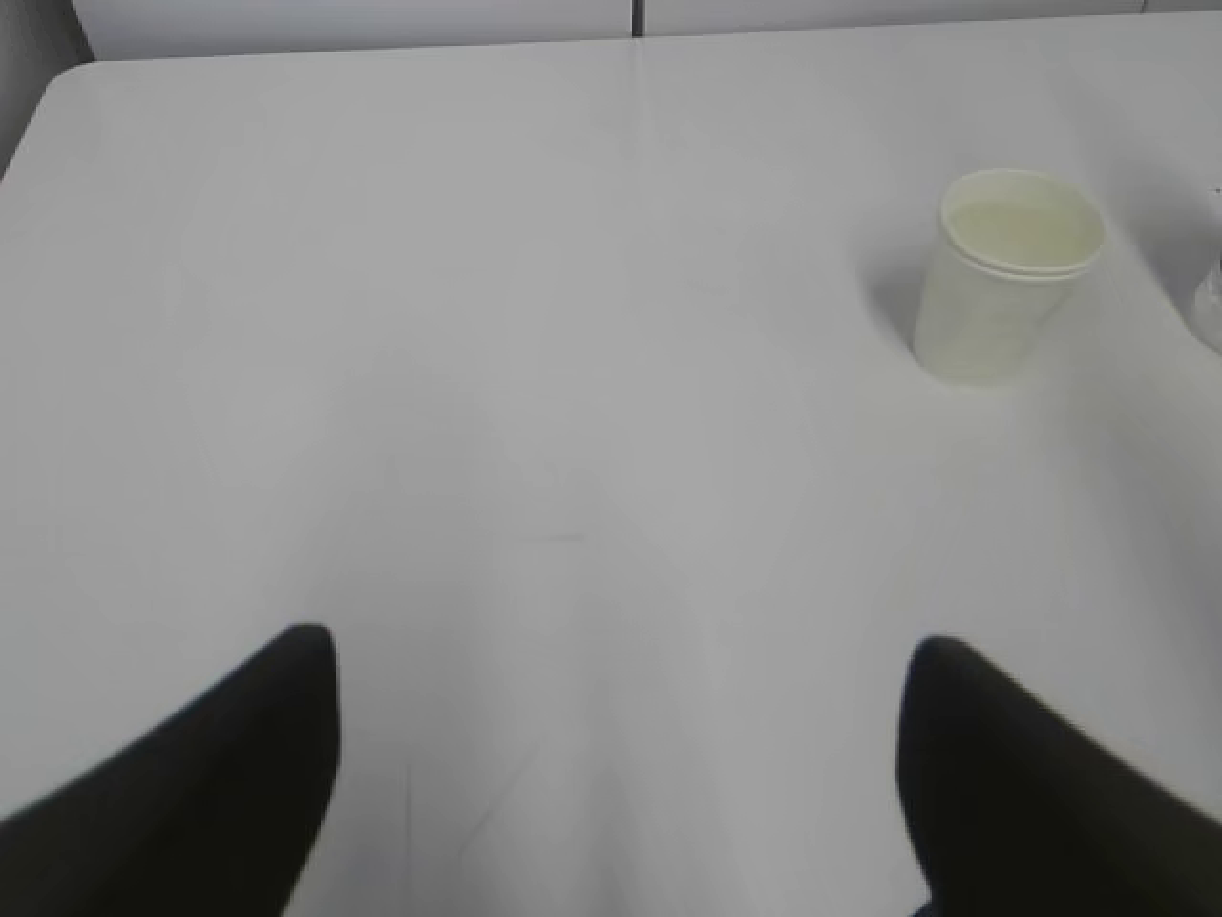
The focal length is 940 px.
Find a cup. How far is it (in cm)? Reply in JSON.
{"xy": [1020, 234], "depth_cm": 40.7}
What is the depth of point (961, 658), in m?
0.11
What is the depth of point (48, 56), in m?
0.62
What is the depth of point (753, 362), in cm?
46.4
